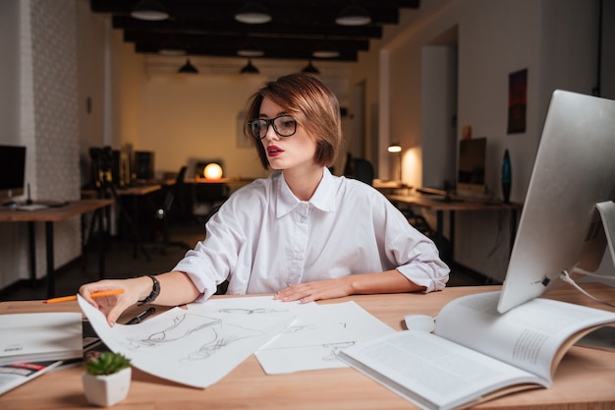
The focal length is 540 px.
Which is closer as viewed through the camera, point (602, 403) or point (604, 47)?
point (602, 403)

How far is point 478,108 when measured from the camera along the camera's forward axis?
16.8 ft

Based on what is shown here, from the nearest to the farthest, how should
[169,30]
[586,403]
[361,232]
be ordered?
[586,403] → [361,232] → [169,30]

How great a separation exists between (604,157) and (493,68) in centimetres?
406

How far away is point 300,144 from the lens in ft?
4.75

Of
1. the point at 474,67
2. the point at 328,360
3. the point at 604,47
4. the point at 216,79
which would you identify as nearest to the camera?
the point at 328,360

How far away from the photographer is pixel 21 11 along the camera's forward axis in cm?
456

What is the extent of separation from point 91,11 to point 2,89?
121 inches

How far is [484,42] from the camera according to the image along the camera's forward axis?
4922mm

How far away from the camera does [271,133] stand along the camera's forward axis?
1401mm

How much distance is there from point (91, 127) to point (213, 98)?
424 centimetres

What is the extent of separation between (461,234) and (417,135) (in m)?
1.64

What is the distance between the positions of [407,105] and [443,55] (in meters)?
0.89

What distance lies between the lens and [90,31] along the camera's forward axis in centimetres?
712

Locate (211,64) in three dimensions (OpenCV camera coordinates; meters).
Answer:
(-1.94, -2.85, 11.02)

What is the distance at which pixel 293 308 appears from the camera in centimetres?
123

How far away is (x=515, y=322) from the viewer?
902mm

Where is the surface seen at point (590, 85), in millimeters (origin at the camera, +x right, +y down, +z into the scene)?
(2014, -852, 3861)

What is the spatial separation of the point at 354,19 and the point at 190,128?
572cm

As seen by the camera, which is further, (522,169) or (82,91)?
(82,91)

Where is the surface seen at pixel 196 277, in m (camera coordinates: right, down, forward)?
(-0.26, 0.17, 1.28)

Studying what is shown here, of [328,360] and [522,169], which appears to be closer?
[328,360]

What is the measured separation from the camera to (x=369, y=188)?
64.2 inches
